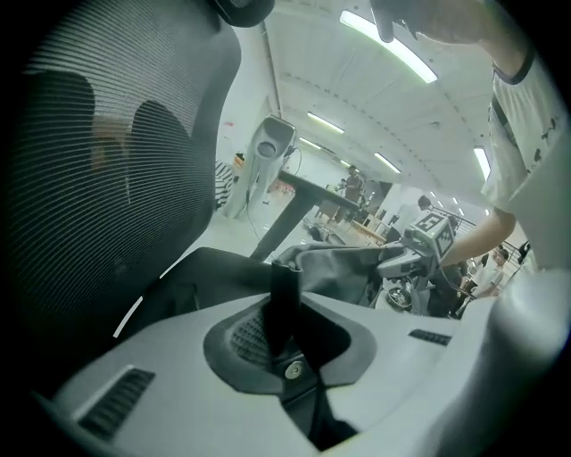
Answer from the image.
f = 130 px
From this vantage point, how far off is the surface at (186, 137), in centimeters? I'd estimate 17.4 cm.
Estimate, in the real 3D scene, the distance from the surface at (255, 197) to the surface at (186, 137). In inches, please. Around 53.9 in.
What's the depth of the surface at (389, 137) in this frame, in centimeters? Approximately 277.6 cm.
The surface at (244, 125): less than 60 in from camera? No
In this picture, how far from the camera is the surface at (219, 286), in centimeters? Maybe 29.1 cm.
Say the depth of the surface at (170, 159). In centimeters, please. Around 16.2 cm.
